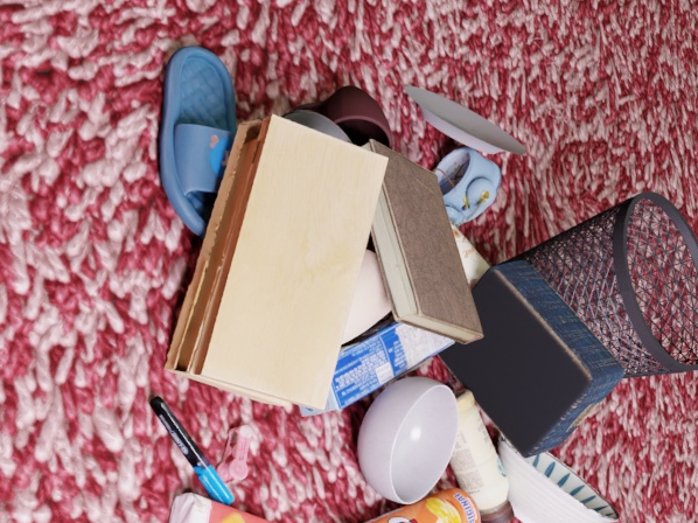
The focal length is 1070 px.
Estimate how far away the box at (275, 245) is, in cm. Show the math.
Edges: (319, 133), (241, 396)
Real size ≈ 25.6 cm
Size in the image = √((319 - 241)² + (396 - 133)²) = 274 px
Depth = focal length × real size / size in the image = 1070 × 25.6 / 274 = 100.0 cm
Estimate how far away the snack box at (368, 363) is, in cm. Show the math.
Edges: (302, 415), (442, 335)
Real size ≈ 17.4 cm
Size in the image = √((442 - 302)² + (415 - 335)²) = 161 px
Depth = focal length × real size / size in the image = 1070 × 17.4 / 161 = 115.6 cm
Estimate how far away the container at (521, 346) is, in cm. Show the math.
Edges: (473, 287), (584, 412)
Real size ≈ 19.3 cm
Size in the image = √((584 - 473)² + (412 - 287)²) = 167 px
Depth = focal length × real size / size in the image = 1070 × 19.3 / 167 = 123.7 cm
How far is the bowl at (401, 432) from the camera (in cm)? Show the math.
Edges: (406, 377), (406, 504)
Real size ≈ 13.6 cm
Size in the image = 504 - 377 = 127 px
Depth = focal length × real size / size in the image = 1070 × 13.6 / 127 = 114.6 cm
